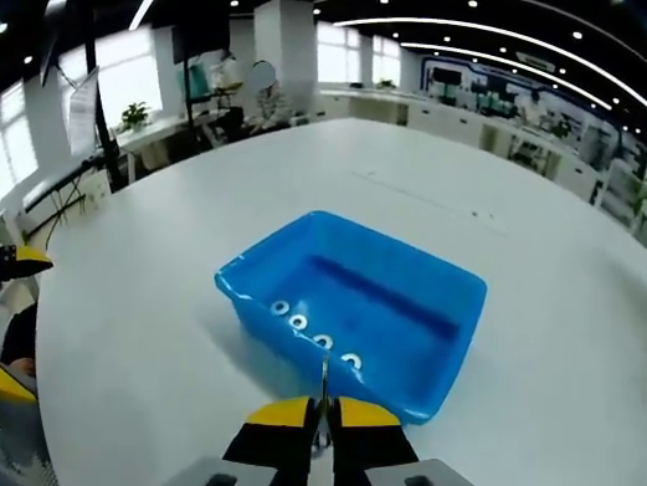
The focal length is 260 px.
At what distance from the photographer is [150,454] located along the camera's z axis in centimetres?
10.4

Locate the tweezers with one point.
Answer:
(324,385)

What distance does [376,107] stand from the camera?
317.2cm

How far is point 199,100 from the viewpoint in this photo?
4.706 ft

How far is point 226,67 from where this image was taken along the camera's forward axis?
1.948 meters

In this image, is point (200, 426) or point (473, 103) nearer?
point (200, 426)

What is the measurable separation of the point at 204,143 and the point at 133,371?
7.630 ft

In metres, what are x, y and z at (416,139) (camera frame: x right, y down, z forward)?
(0.287, -0.327, 0.741)

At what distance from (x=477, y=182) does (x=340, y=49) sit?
5765 mm

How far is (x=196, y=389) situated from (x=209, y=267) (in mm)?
138

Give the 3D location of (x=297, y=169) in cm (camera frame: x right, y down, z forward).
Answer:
(-4.9, -14.1, 49.0)

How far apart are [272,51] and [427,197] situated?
13.615 feet

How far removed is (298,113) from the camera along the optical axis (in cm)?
220.5

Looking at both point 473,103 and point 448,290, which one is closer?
point 448,290

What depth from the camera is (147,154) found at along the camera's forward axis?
2.287 meters

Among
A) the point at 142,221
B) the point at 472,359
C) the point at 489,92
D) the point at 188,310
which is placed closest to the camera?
the point at 472,359

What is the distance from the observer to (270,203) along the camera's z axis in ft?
1.233

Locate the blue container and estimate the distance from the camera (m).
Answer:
[424, 313], 0.203 m

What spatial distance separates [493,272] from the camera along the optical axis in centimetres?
25.1
